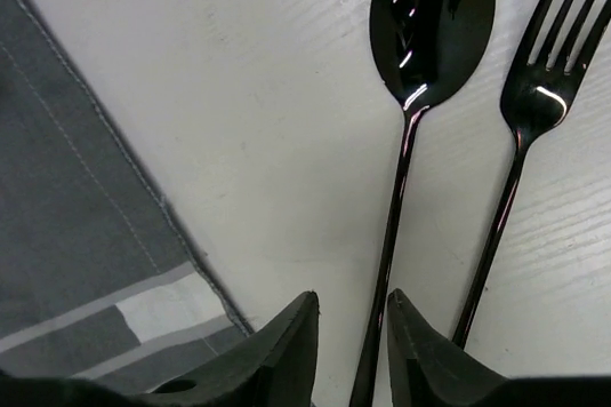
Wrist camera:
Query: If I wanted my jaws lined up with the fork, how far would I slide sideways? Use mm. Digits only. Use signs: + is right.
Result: +65
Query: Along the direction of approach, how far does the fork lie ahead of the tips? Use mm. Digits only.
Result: 58
